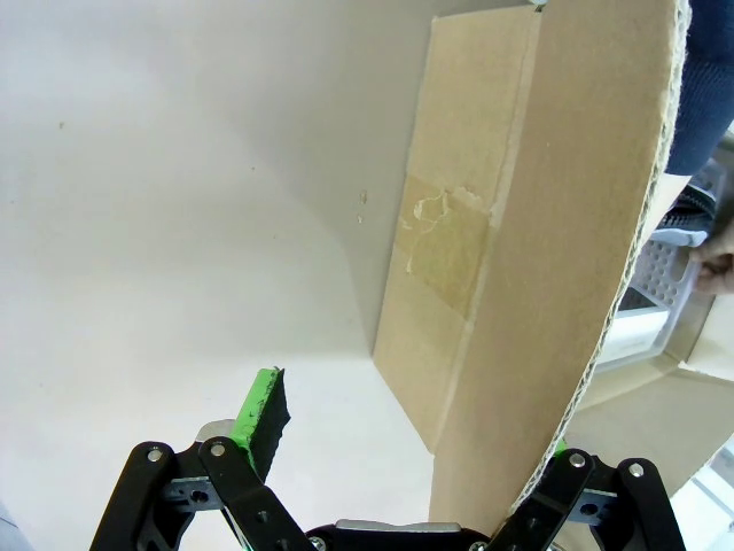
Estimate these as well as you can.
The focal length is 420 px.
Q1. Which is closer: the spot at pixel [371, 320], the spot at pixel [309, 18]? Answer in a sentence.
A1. The spot at pixel [309, 18] sits closer.

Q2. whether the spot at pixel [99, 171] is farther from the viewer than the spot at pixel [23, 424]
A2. no

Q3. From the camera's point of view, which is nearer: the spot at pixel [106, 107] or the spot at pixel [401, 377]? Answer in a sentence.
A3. The spot at pixel [106, 107] is closer.

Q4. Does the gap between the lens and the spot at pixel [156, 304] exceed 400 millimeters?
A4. no

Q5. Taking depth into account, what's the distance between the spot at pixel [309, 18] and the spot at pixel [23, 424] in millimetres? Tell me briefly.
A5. About 354 millimeters, straight-line.

